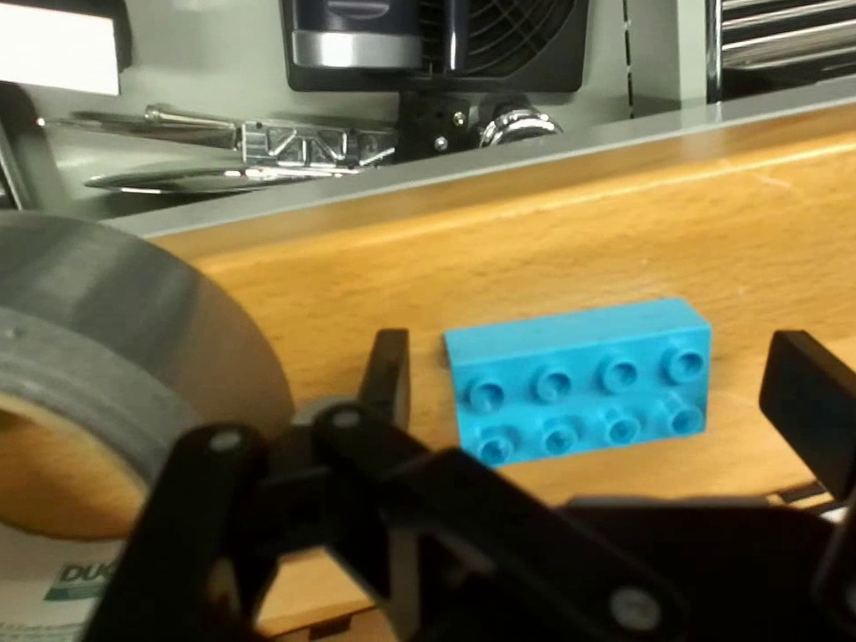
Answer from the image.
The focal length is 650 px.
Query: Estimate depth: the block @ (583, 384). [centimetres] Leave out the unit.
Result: 16.0
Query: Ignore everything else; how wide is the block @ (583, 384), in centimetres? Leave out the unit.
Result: 3.5
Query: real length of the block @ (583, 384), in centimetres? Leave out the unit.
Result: 6.3
